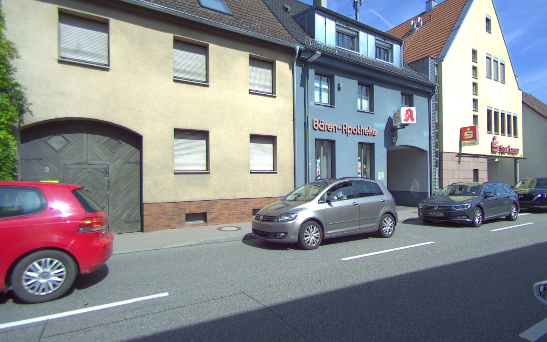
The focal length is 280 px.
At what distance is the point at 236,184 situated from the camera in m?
9.36

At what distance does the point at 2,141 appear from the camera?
20.2 feet

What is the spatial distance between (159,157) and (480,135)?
19.7m

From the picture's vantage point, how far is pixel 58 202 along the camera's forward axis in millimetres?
3650

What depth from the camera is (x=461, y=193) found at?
9.82 m

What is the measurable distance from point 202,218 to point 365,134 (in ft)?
26.4

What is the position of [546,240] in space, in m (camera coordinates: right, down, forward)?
(6.17, 1.48, 6.40)

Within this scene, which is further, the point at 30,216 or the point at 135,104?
the point at 135,104

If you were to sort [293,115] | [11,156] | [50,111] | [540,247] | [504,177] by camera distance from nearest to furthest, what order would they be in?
1. [540,247]
2. [11,156]
3. [50,111]
4. [293,115]
5. [504,177]

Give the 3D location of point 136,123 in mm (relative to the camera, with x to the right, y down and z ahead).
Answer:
(-3861, -1314, 7791)

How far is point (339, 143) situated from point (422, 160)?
20.7 ft

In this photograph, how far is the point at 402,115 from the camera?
12679 mm

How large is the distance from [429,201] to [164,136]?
8.94 metres

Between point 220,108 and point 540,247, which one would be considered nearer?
point 540,247

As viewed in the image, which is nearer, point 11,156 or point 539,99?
point 11,156

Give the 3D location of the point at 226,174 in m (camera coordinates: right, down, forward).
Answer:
(-1.62, 0.06, 9.16)

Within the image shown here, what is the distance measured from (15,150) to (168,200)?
11.9 feet

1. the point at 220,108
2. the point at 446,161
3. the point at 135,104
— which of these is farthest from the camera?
the point at 446,161

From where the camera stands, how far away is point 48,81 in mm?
6832

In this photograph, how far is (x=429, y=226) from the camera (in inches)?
354

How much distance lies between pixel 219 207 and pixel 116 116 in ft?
12.6

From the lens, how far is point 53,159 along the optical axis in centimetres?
713

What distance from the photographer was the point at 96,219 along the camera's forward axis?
3.88 m
